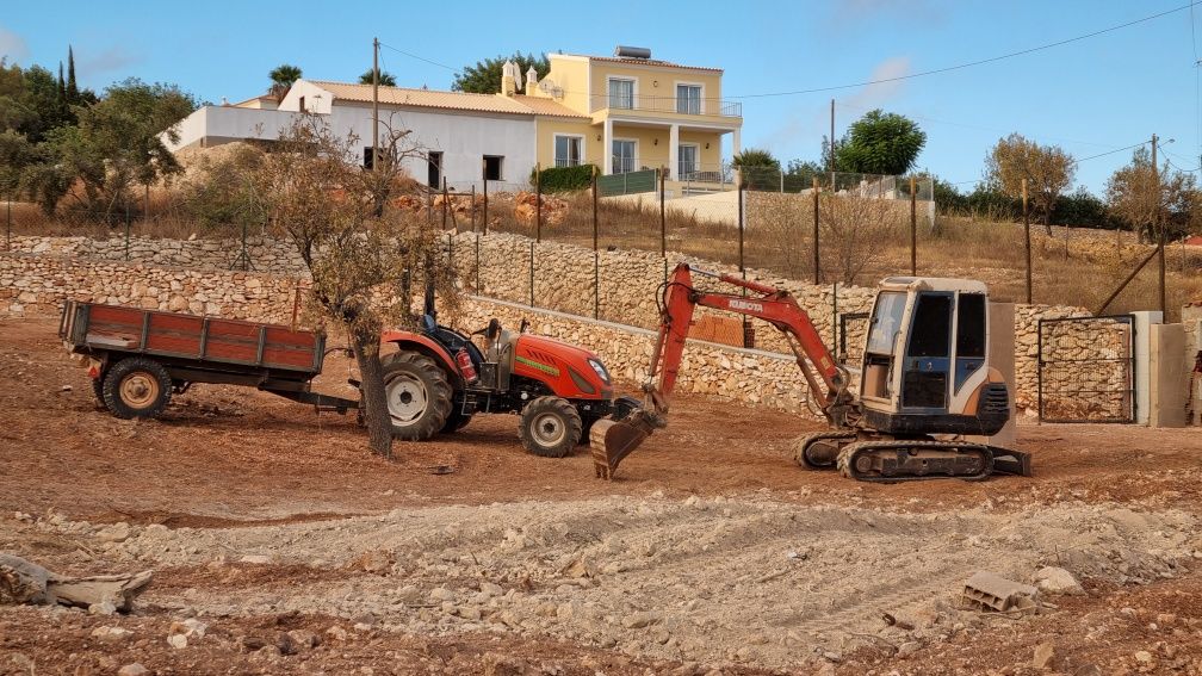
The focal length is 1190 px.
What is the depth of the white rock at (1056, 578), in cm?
906.2
